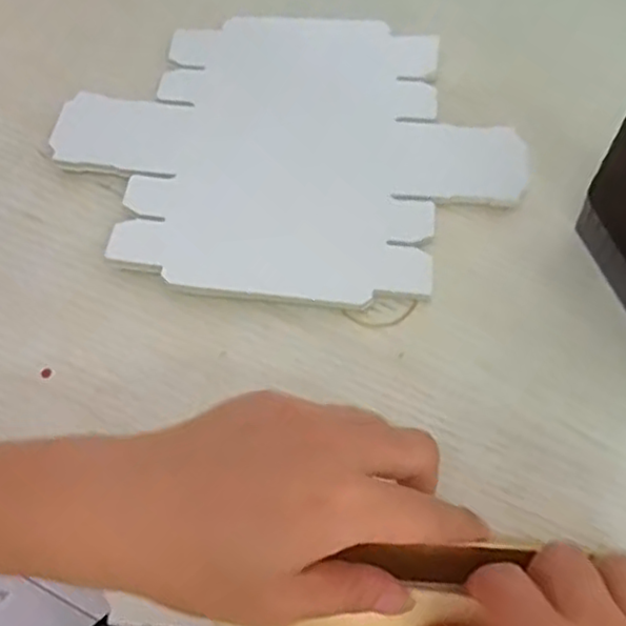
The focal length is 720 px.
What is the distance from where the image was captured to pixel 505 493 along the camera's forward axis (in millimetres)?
299

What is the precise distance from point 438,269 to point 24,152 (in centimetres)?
23.0

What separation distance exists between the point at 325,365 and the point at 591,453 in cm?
12.2

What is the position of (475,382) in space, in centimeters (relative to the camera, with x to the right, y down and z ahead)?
(7.4, 3.2, 32.8)

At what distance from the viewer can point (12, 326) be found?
33.8 cm

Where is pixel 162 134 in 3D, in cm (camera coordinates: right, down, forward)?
(-8.2, -9.8, 39.2)

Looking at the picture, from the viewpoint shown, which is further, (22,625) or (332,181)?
(22,625)

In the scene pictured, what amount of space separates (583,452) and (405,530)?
117 millimetres

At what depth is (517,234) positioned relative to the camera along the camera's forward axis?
14.30 inches

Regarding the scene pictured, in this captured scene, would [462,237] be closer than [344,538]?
No

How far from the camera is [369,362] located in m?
0.331

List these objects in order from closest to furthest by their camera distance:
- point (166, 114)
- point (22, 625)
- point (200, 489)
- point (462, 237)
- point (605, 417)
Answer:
1. point (200, 489)
2. point (605, 417)
3. point (462, 237)
4. point (166, 114)
5. point (22, 625)

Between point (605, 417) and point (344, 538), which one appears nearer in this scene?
point (344, 538)

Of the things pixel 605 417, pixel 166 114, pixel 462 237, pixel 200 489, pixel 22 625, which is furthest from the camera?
pixel 22 625

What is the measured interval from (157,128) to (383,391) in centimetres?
19.3

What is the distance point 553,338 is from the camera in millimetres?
338

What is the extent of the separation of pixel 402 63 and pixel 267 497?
0.286 metres

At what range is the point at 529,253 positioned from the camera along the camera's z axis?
35.8cm

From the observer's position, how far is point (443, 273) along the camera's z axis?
13.92 inches

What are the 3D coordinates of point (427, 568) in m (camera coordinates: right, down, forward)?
(0.041, 0.092, 0.257)

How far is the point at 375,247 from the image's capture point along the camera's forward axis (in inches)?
14.08

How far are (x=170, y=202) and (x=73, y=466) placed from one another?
0.563ft

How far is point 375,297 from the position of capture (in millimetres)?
345
